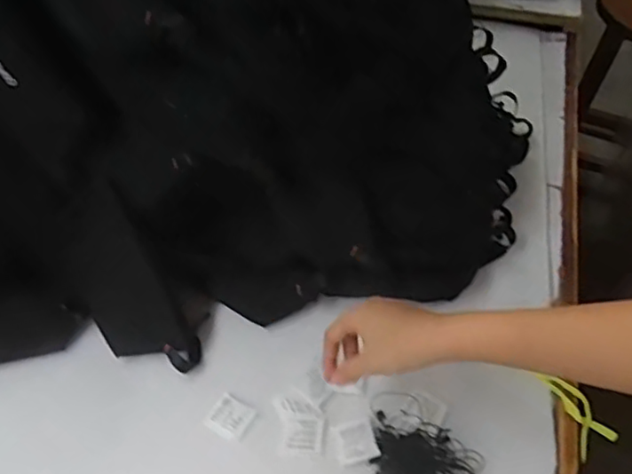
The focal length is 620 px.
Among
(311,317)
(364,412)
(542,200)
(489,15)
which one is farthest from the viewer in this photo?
(489,15)

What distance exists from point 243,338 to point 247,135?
224 mm

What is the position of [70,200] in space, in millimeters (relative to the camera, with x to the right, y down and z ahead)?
(-250, -37, 628)

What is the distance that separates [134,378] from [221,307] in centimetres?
11.8

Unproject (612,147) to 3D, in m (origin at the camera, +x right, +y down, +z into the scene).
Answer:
(0.840, -0.252, 1.748)

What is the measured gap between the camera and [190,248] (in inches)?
26.13

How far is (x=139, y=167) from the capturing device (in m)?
0.624

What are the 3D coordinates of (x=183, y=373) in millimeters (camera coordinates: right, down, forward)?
(-139, 142, 646)

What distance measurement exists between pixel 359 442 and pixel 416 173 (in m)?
0.280

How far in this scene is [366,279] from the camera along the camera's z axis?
2.150 ft

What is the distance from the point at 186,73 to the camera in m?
0.571

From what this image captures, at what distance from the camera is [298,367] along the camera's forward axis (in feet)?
2.127

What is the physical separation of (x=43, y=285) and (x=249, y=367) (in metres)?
0.234

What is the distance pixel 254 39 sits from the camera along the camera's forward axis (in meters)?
0.562

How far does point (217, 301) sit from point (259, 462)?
18.2 cm

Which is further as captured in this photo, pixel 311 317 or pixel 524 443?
pixel 311 317

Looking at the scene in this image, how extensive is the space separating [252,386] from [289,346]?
0.058 meters

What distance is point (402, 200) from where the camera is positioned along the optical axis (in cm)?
65.1

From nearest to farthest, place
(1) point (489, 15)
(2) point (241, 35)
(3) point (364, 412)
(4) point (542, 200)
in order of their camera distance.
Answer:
(2) point (241, 35)
(3) point (364, 412)
(4) point (542, 200)
(1) point (489, 15)

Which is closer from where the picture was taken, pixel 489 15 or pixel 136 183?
pixel 136 183

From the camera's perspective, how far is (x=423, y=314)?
0.498 meters

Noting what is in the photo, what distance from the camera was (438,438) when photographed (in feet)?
1.964

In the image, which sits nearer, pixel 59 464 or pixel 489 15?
pixel 59 464
